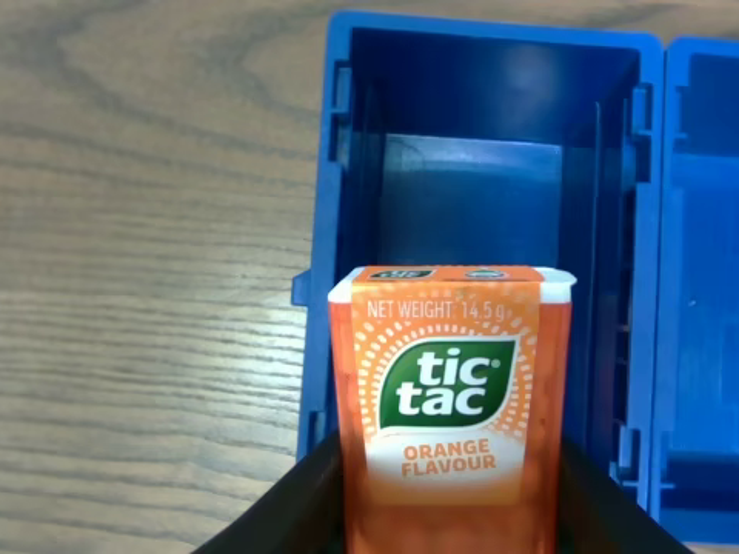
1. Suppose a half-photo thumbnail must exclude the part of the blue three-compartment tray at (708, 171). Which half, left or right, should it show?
left
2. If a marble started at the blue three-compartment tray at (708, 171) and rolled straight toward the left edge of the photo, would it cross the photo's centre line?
yes
